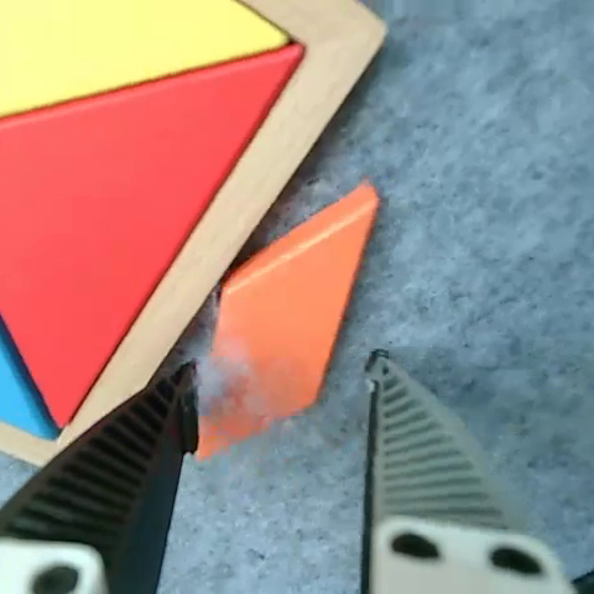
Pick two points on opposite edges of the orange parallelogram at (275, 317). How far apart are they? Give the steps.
True span ≈ 2.6 cm
Edges: (218, 299), (336, 336)
Apparent span = √((336 - 218)² + (336 - 299)²) = 124 px
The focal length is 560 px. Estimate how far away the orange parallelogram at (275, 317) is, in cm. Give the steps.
Depth = focal length × true span / apparent span = 560 × 2.6 / 124 = 11.7 cm
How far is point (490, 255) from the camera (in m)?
0.115
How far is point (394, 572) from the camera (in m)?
0.069
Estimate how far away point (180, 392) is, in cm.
11.6
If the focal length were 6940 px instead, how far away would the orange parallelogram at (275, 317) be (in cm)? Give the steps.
Depth = focal length × true span / apparent span = 6940 × 2.6 / 124 = 145.5 cm
